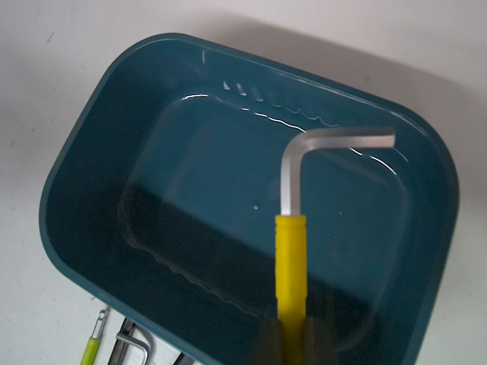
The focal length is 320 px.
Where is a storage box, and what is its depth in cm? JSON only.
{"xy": [82, 177], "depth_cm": 22.6}
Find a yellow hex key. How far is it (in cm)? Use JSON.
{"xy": [291, 252], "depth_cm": 8.9}
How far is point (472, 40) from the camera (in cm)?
26.0
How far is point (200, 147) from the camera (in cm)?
26.8
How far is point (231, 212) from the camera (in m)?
0.250
